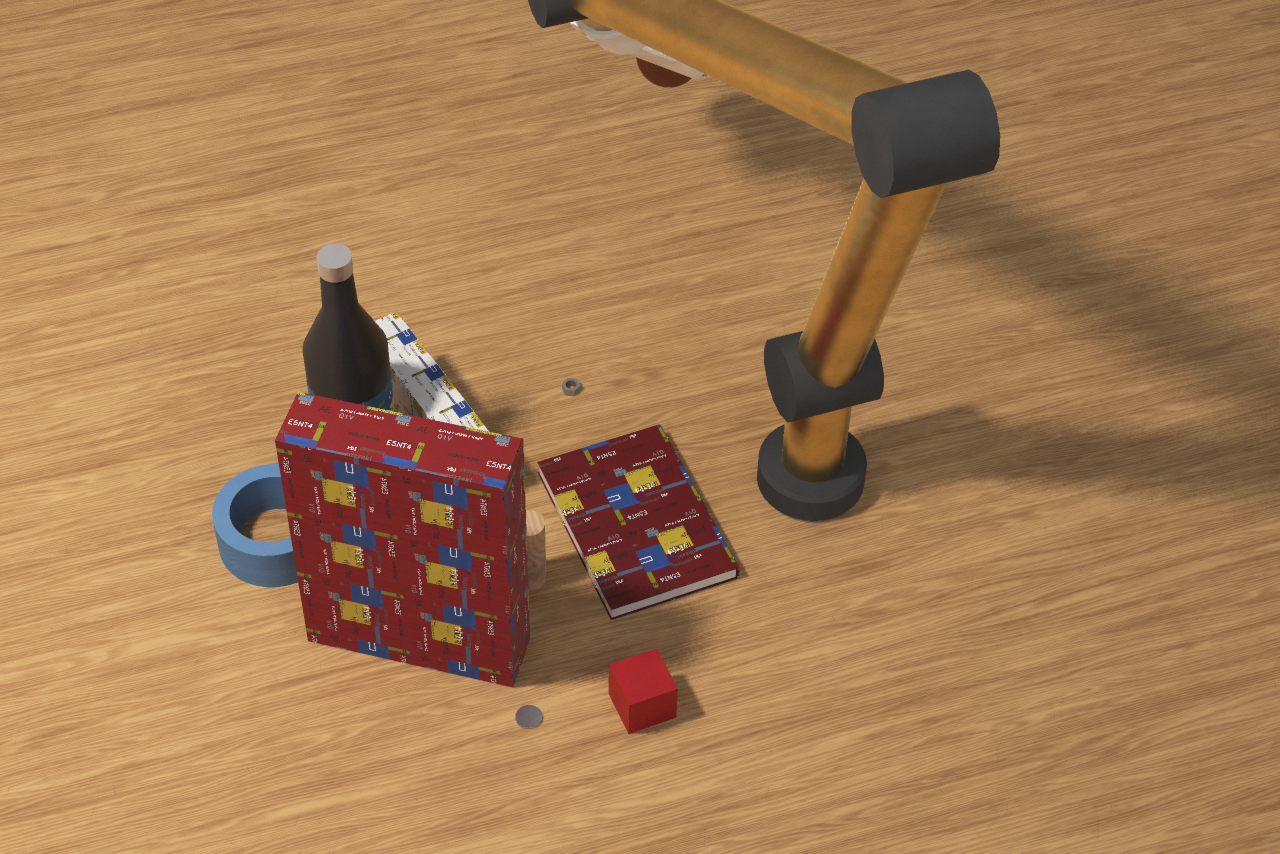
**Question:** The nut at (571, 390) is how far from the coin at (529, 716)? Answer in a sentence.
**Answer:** It comes to 1.2 ft.

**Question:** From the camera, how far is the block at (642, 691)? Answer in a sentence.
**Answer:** I'd estimate 6.4 ft.

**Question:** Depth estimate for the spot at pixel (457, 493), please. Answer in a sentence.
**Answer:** It's 6.0 ft away.

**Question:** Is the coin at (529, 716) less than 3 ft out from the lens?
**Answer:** no

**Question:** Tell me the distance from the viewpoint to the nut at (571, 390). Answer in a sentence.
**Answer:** It's roughly 7.3 ft from the lens.

